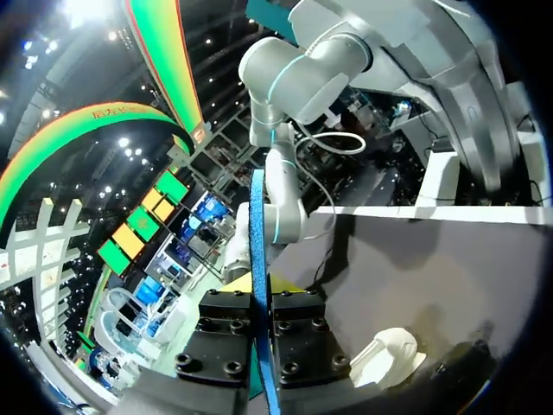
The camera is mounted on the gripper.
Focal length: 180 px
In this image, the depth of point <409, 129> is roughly 0.76 m.
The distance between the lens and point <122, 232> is 5.34 m.
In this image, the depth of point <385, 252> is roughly 0.39 m.
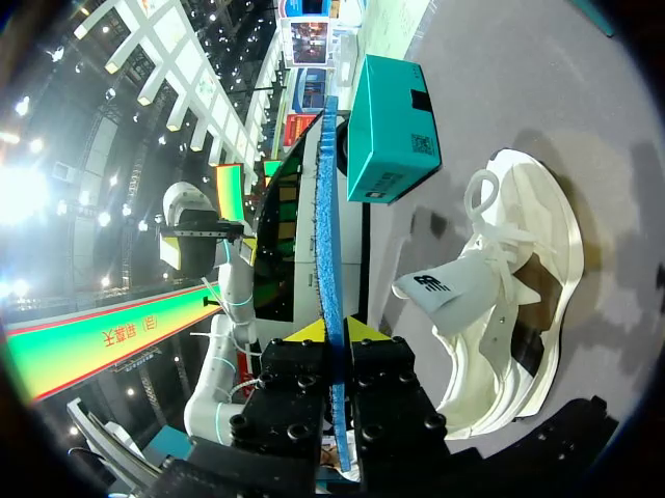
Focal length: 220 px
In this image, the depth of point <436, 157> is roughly 0.37 m.
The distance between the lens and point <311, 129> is 2.66 m.
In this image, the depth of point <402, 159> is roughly 0.38 m.
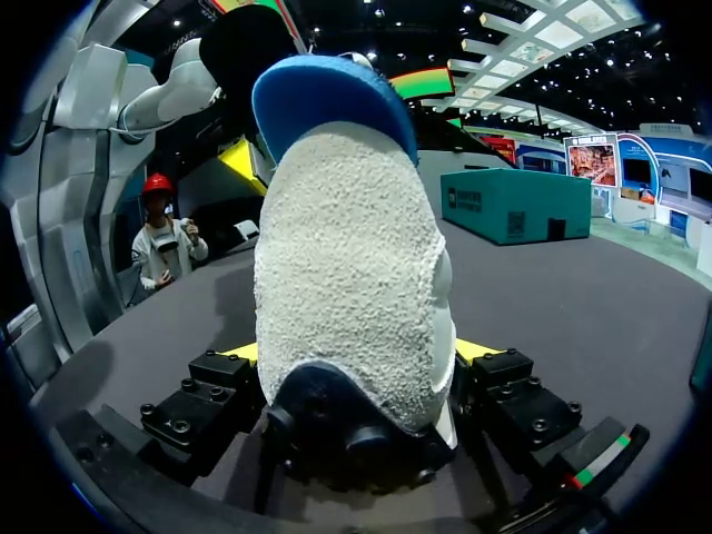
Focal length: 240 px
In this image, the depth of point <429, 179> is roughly 2.43 m.
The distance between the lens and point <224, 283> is 0.33 m.
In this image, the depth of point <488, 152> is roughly 2.30 m.
